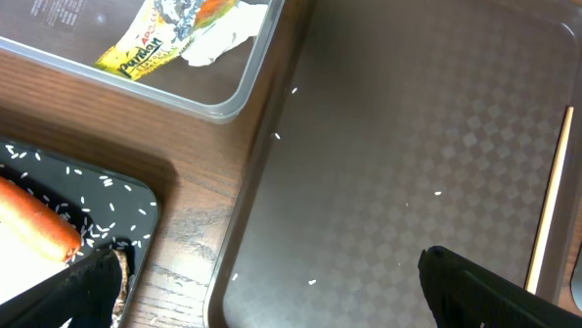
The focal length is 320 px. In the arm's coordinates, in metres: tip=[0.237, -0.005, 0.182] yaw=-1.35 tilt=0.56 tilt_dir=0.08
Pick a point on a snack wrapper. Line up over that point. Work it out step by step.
Snack wrapper: pixel (181, 10)
Where the gripper would land: (251, 211)
Error right in the picture ≈ -0.060 m
Error up in the picture ≈ 0.163 m
Picture right, in the arm's axes = (cos(yaw), sin(yaw)) = (cos(-1.35), sin(-1.35)) = (0.219, -0.976)
Picture up, in the arm's axes = (-sin(yaw), cos(yaw)) = (0.976, 0.219)
Move = error right × picture right + error up × picture up = -0.060 × (0.219, -0.976) + 0.163 × (0.976, 0.219) = (0.146, 0.094) m
Target = tip + move = (0.237, -0.005) + (0.146, 0.094) = (0.383, 0.089) m
Distance to move = √(0.146² + 0.094²) = 0.174 m
Lined up to begin with (within 0.02 m)? 0.174 ≥ 0.02, so no
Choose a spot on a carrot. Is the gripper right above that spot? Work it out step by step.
Carrot: pixel (20, 210)
Where the gripper would land: (251, 211)
Error right in the picture ≈ -0.181 m
Error up in the picture ≈ 0.002 m
Picture right, in the arm's axes = (cos(yaw), sin(yaw)) = (cos(-1.35), sin(-1.35)) = (0.219, -0.976)
Picture up, in the arm's axes = (-sin(yaw), cos(yaw)) = (0.976, 0.219)
Move = error right × picture right + error up × picture up = -0.181 × (0.219, -0.976) + 0.002 × (0.976, 0.219) = (-0.038, 0.177) m
Target = tip + move = (0.237, -0.005) + (-0.038, 0.177) = (0.199, 0.172) m
Distance to move = √((-0.038)² + 0.177²) = 0.181 m
Lined up (within 0.02 m)? 0.181 ≥ 0.02, so no
